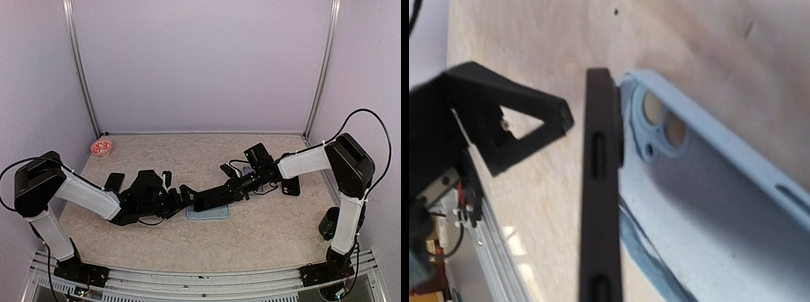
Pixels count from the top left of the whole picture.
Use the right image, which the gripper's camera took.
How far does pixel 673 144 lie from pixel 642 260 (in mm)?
60

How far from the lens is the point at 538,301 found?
0.348 m

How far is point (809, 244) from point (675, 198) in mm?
64

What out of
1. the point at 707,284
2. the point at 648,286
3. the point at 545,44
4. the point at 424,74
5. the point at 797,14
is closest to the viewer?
the point at 797,14

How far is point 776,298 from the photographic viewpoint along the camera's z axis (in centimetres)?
12.4

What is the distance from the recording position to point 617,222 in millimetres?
75

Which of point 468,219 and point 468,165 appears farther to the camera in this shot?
point 468,219

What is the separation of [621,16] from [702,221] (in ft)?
0.337

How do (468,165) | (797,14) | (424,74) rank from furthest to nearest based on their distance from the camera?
(424,74)
(468,165)
(797,14)

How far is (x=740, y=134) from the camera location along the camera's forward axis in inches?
5.34

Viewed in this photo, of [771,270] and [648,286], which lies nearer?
[771,270]

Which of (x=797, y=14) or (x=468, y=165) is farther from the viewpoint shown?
(x=468, y=165)

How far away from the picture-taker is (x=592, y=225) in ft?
0.244

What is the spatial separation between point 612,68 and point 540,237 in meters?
0.174

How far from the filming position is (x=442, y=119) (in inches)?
8.43

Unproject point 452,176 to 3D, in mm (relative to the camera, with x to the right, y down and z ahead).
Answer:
(-94, 15, 232)

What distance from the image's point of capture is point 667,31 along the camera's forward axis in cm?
16.2

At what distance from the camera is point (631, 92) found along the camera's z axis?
7.23 inches

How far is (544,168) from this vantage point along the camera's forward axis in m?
0.295

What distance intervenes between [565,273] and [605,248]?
228 mm

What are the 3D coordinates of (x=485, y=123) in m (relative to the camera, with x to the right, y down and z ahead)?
(-0.069, -0.016, 0.219)

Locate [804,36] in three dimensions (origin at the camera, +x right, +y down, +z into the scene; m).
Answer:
(0.057, -0.033, 0.110)

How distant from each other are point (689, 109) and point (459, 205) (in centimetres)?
53.1
